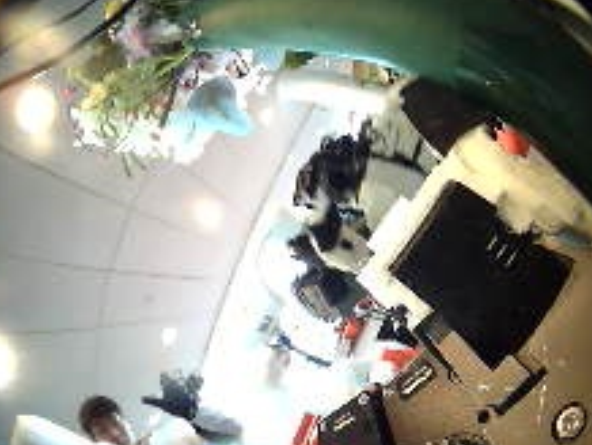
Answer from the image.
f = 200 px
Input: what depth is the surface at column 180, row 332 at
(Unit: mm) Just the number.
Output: 2261
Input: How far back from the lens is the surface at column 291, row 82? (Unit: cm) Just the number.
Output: 316.4
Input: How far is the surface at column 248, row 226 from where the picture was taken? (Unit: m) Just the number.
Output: 3.285
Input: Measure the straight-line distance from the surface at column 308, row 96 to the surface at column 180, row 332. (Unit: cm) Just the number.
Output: 401.1
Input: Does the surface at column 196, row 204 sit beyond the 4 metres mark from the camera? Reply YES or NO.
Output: NO.
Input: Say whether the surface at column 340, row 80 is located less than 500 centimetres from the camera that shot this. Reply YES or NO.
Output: YES.
